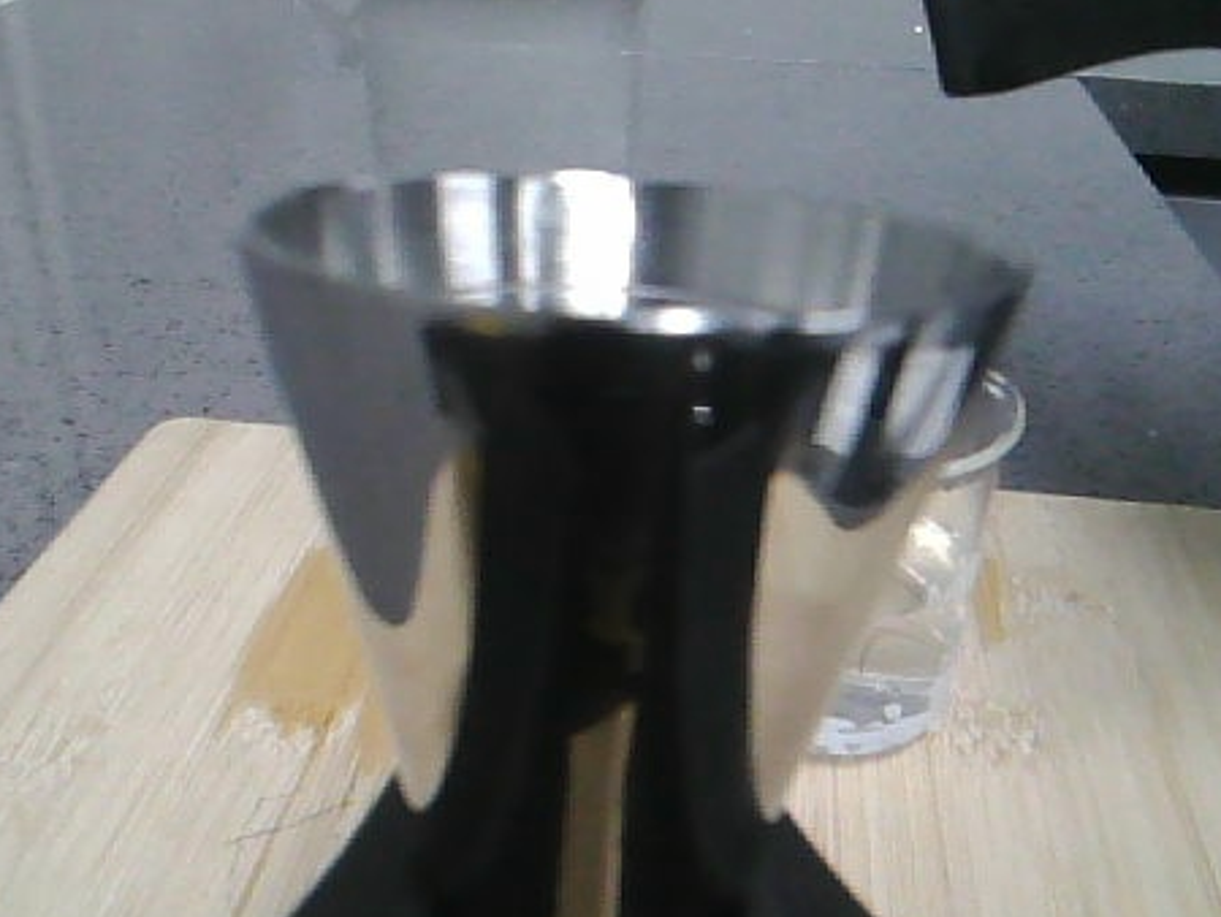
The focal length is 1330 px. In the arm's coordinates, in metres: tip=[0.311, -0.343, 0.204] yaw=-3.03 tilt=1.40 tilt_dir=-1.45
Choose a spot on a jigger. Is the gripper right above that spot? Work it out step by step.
Jigger: at (622, 421)
Spot straight below the gripper: (574, 841)
Error right in the image: about 0.003 m
Error up in the image: about -0.033 m (measured parallel to the ground, though from here the point appears above the landing spot)
Image right, in the arm's axes = (cos(yaw), sin(yaw)) = (cos(-3.03), sin(-3.03)) = (-0.994, -0.111)
Image up, in the arm's axes = (-sin(yaw), cos(yaw)) = (0.111, -0.994)
Move = error right * image right + error up * image up = 0.003 * (-0.994, -0.111) + (-0.033) * (0.111, -0.994) = (-0.007, 0.032) m
Target = tip + move = (0.311, -0.343) + (-0.007, 0.032) = (0.304, -0.311) m
Length of the move = sqrt((-0.007)^2 + 0.032^2) = 0.033 m
Lined up (within 0.02 m)? 0.033 >= 0.02, so no
